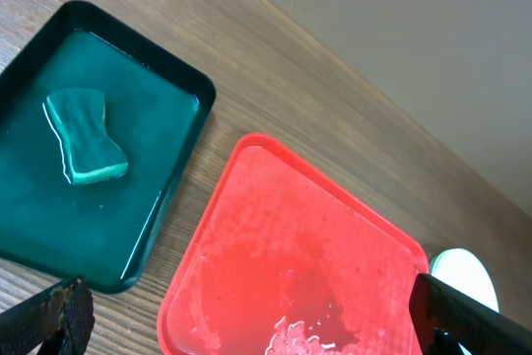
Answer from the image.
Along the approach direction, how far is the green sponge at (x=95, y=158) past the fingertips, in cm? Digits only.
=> 22
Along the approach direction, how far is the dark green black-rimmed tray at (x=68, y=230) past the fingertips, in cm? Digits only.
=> 18
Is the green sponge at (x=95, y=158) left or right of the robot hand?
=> left
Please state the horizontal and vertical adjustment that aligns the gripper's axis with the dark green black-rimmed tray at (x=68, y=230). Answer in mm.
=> 177 to the left and 107 down
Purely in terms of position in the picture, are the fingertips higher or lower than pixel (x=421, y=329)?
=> higher
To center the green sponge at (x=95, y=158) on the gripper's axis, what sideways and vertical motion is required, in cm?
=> 15 to the left and 5 down
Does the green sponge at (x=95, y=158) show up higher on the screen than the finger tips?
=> yes
